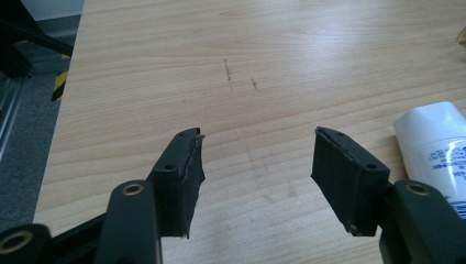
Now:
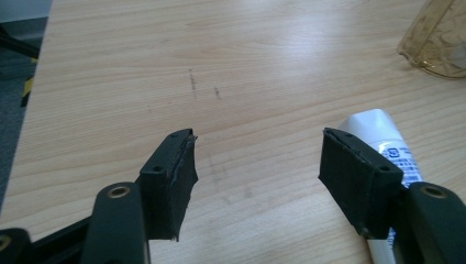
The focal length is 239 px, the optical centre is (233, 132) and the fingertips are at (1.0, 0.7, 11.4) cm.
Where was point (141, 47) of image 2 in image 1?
[174, 37]
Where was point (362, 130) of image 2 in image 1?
[428, 125]
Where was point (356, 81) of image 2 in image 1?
[408, 74]
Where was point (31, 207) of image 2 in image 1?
[67, 196]
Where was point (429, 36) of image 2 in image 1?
out of view
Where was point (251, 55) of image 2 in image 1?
[288, 45]
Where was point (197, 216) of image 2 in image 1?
[237, 214]
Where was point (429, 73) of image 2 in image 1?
out of view
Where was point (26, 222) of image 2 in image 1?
[63, 212]
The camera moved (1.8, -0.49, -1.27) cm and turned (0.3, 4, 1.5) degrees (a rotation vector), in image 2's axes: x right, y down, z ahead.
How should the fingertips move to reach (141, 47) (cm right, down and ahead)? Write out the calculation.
In image 1: (174, 37)
Lens distortion: small
Corrected for the turn = (174, 37) rotated by (-0.3, -4, -1.5) degrees = (154, 38)
Parallax in x = 154 - 141 = 13 px
Pixels from centre = 154 - 233 = -79 px
Depth = (focal length * move right - pixels from centre * move ahead) / parallax = (239 * 1.8 - (-79) * (-1.27)) / 13 = (430.2 - 100.33) / 13 = 329.87 / 13 = 25.4 cm
Right of the camera = (x - centre x) * depth / focal length = (141 - 233) * 25.4 / 239 = -9.8 cm
Down from the camera = (y - centre y) * depth / focal length = (47 - 132) * 25.4 / 239 = -9.0 cm
Offset = (right, down, depth) - fingertips = (-9.8, -9.0, 25.4) - (1.0, 0.7, 11.4) = (-10.8, -9.7, 14.0) cm
Between the fingers? no
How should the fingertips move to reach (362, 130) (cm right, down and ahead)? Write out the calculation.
In image 1: (428, 125)
Lens distortion: small
Corrected for the turn = (428, 125) rotated by (-0.3, -4, -1.5) degrees = (401, 122)
Parallax in x = 401 - 362 = 39 px
Pixels from centre = 401 - 233 = 168 px
Depth = (focal length * move right - pixels from centre * move ahead) / parallax = (239 * 1.8 - 168 * (-1.27)) / 39 = (430.2 - (-213.36)) / 39 = 643.56 / 39 = 16.5 cm
Right of the camera = (x - centre x) * depth / focal length = (362 - 233) * 16.5 / 239 = 8.9 cm
Down from the camera = (y - centre y) * depth / focal length = (130 - 132) * 16.5 / 239 = -0.1 cm
Offset = (right, down, depth) - fingertips = (8.9, -0.1, 16.5) - (1.0, 0.7, 11.4) = (7.9, -0.8, 5.1) cm
Between the fingers? no
